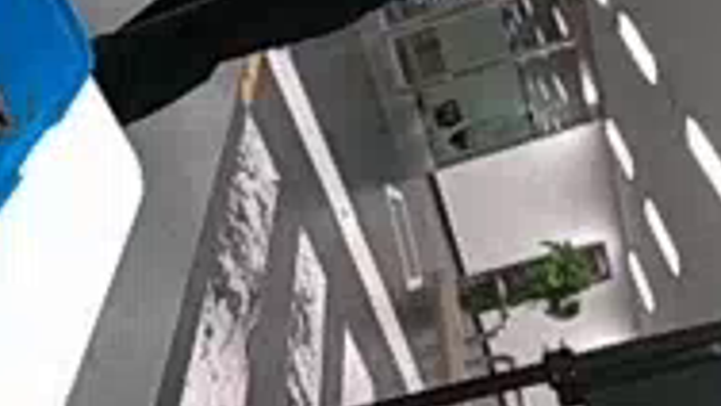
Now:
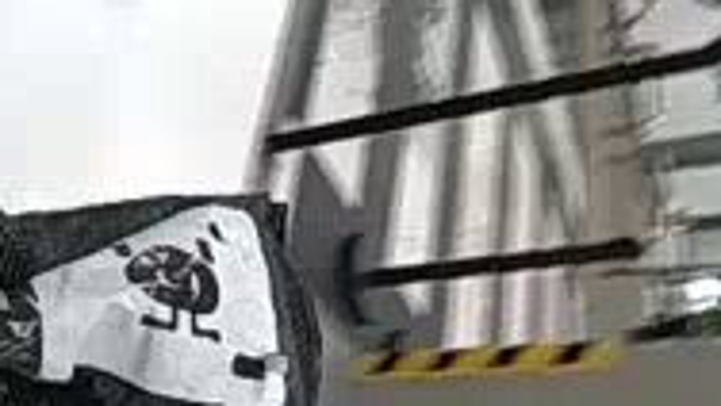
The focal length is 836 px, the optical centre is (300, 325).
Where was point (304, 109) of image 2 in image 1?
out of view
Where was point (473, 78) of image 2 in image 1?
[347, 392]
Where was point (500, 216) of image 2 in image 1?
out of view
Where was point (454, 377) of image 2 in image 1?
out of view
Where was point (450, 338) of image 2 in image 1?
out of view
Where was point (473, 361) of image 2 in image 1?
out of view
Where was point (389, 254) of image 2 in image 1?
out of view
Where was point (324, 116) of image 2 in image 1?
out of view
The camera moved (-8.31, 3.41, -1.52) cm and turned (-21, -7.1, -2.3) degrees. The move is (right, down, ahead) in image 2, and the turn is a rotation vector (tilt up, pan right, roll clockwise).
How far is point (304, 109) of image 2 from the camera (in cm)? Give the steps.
In image 1: out of view, so can't triangulate
Depth ~ 254.7 cm
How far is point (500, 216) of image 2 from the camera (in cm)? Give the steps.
In image 1: out of view, so can't triangulate
Depth ~ 465.9 cm
